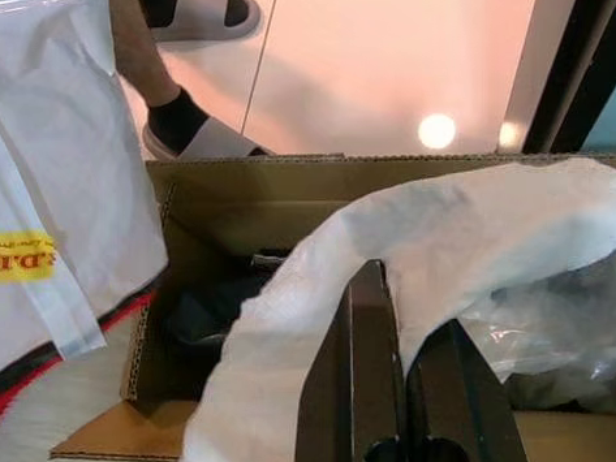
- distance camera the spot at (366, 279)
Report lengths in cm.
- 9.1 cm
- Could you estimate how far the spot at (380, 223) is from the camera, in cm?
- 11.5 cm
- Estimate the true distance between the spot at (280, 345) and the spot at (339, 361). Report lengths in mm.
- 46 mm
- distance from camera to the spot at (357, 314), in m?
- 0.081 m
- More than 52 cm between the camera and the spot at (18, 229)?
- No
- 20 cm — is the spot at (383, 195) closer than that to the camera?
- Yes
